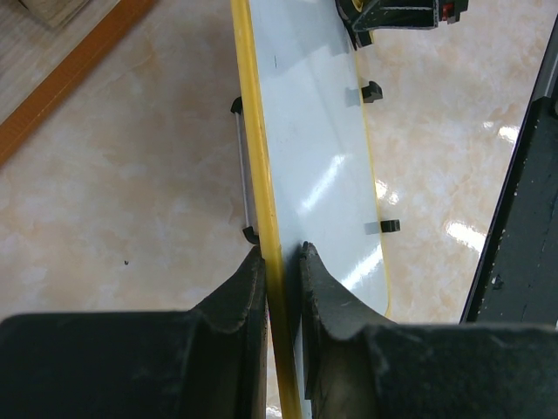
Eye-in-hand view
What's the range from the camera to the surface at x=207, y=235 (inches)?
14

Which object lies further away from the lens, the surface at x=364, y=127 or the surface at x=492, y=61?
surface at x=492, y=61

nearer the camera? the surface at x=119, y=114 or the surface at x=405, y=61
surface at x=119, y=114

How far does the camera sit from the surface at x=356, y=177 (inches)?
11

